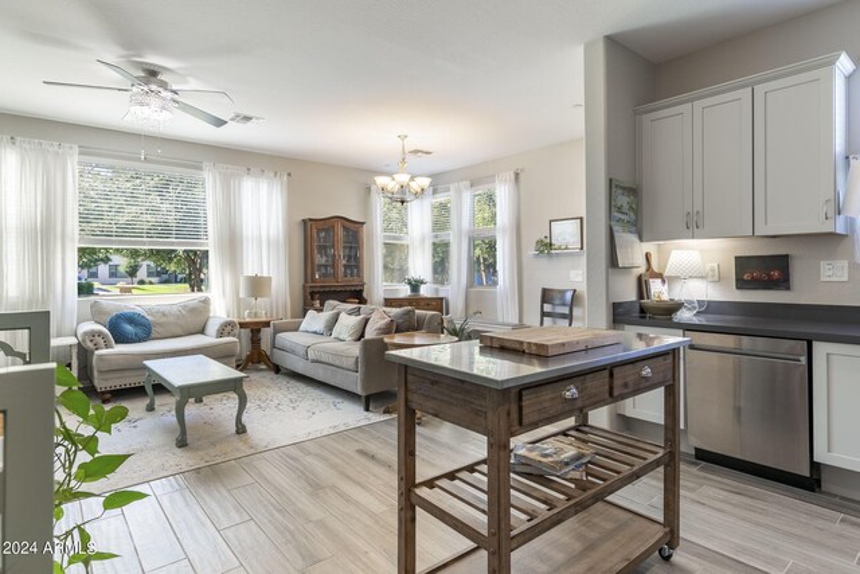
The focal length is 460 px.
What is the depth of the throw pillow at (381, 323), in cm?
433.2
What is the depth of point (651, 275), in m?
3.221
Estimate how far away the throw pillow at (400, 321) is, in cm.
451.6
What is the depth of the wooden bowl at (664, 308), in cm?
289.8
